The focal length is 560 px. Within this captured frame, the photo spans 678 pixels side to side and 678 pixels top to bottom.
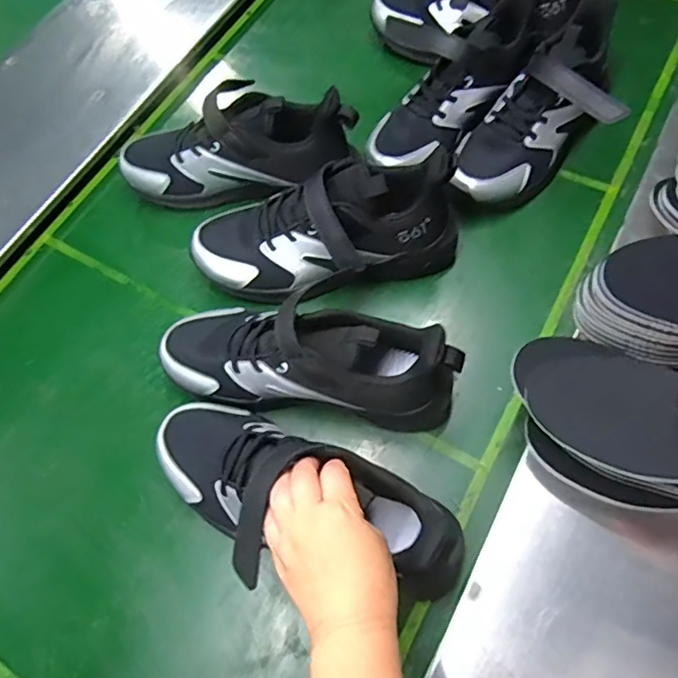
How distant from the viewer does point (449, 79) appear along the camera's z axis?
0.564 meters

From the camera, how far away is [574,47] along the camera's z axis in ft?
1.817

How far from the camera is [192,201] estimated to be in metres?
0.607

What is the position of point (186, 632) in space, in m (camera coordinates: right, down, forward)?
(-0.123, 0.237, 0.449)

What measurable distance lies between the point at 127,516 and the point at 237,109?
0.399 meters

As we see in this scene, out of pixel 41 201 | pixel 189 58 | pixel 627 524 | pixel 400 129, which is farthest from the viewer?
pixel 189 58

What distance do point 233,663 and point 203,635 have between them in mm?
33

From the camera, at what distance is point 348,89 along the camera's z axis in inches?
26.80

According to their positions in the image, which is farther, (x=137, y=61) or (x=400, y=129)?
(x=137, y=61)

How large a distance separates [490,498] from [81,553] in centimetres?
35.2

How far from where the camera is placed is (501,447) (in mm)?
480

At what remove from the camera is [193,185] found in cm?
59.4

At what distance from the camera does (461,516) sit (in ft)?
1.507

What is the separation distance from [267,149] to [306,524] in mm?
363

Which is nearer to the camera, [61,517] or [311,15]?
[61,517]

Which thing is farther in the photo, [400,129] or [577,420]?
[400,129]

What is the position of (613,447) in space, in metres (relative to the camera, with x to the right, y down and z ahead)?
(0.186, 0.074, 0.379)

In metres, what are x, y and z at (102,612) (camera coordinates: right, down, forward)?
(-0.194, 0.225, 0.459)

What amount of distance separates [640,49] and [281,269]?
509mm

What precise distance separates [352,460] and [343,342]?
0.090m

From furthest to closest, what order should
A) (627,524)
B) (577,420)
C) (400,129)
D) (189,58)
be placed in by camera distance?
(189,58) > (400,129) > (627,524) > (577,420)

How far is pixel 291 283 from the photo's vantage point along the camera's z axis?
543 millimetres

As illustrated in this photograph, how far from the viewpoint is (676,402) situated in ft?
1.234
